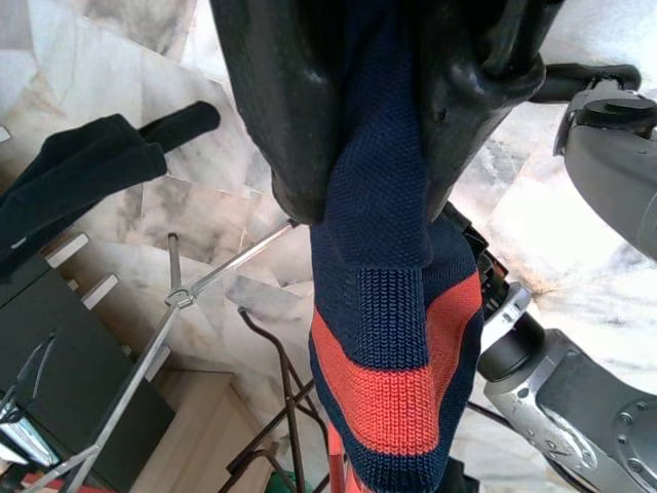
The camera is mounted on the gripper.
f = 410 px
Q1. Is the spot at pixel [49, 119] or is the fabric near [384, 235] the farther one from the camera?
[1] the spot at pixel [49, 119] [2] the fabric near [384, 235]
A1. 1

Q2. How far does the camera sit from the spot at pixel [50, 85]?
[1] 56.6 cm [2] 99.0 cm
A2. 2

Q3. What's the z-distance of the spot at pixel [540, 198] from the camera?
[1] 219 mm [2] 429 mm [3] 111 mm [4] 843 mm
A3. 4

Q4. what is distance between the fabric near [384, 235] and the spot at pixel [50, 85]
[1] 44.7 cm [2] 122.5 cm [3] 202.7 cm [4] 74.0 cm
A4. 2

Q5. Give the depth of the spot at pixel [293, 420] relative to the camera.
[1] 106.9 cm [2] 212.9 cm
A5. 1

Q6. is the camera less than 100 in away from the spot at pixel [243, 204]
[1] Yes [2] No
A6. 1

